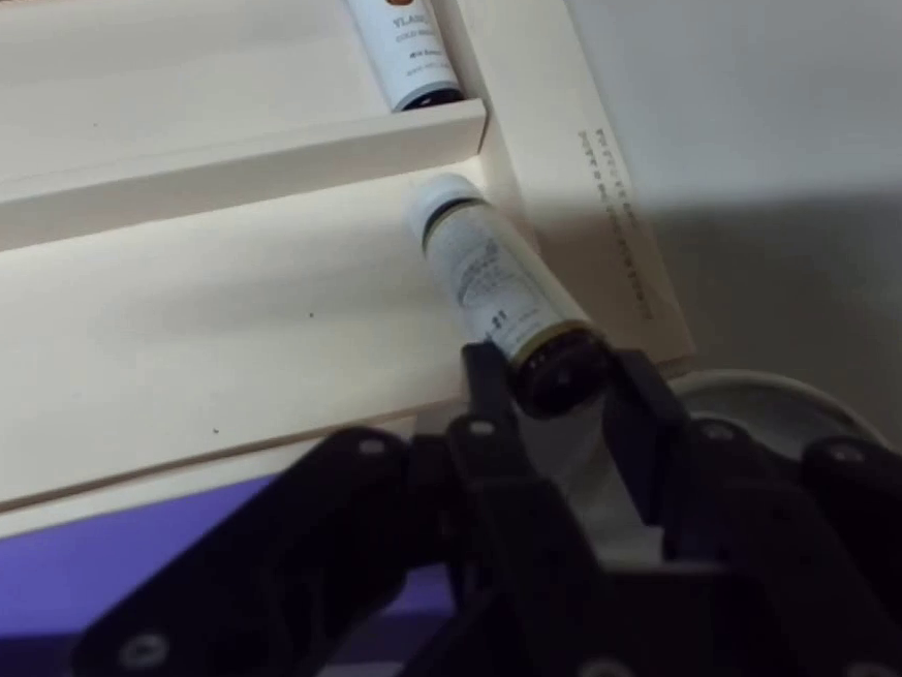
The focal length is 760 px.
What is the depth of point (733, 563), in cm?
9.7
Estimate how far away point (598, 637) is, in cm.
7.4
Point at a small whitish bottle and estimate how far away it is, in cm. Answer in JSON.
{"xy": [500, 275], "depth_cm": 18.3}
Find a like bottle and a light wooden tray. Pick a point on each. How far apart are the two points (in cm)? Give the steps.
Like bottle: pixel (399, 26), depth ≈ 24.1 cm
Light wooden tray: pixel (572, 74), depth ≈ 23.9 cm
Difference across the image ≈ 5.7 cm
Depth difference = 24.1 - 23.9 = 0.2 cm
Distance = √(difference across the image² + depth difference²) = √(5.7² + 0.2²) = 5.7 cm
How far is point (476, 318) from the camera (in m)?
0.182
